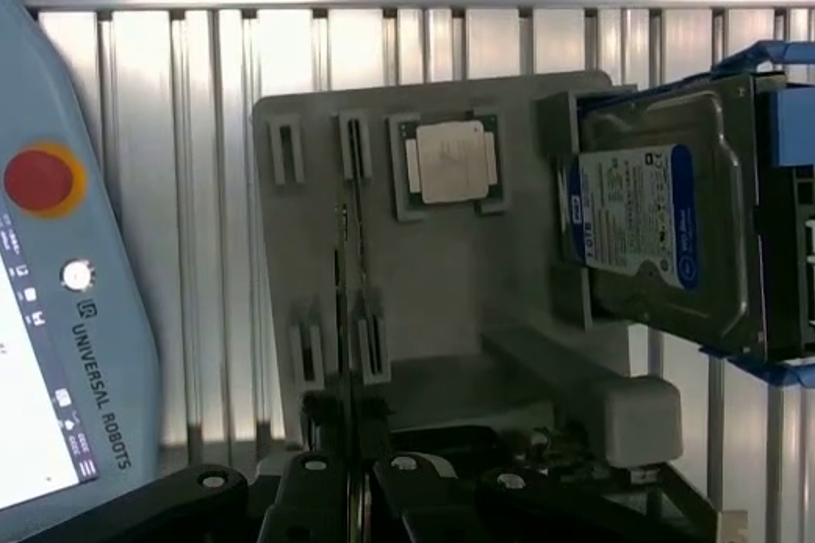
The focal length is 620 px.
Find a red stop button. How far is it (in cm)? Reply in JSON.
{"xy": [38, 180], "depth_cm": 28.9}
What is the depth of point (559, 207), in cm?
35.4
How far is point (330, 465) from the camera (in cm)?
10.7
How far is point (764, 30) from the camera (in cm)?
36.9
